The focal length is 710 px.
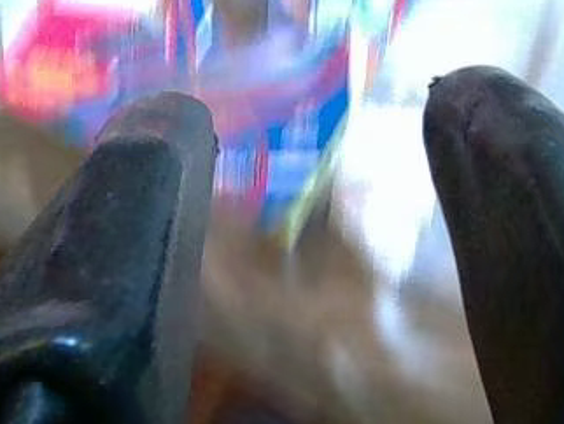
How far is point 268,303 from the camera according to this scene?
0.34 m

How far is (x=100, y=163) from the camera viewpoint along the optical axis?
7.1 centimetres

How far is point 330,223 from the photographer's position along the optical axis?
0.32m

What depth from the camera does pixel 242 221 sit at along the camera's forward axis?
310mm

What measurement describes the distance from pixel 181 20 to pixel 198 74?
0.03 meters

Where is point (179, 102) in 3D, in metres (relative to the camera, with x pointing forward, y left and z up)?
(0.087, 0.013, 0.014)

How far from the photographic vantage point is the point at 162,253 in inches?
2.49

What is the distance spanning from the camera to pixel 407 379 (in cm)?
33.6

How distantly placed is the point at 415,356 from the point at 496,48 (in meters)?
0.15

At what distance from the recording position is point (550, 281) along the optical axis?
0.209 feet

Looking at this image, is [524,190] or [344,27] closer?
[524,190]

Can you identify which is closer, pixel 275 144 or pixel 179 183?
pixel 179 183

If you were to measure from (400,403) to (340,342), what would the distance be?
0.142 ft

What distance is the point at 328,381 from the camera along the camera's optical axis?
0.35 meters

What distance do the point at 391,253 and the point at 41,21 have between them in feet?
0.66

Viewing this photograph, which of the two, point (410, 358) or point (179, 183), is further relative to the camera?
point (410, 358)

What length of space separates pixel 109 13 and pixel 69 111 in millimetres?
53

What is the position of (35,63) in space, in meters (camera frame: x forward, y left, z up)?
(0.339, 0.118, 0.071)

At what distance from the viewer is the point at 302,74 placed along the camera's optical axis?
323 millimetres

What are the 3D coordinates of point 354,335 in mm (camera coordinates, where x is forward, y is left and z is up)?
(333, -34, -57)
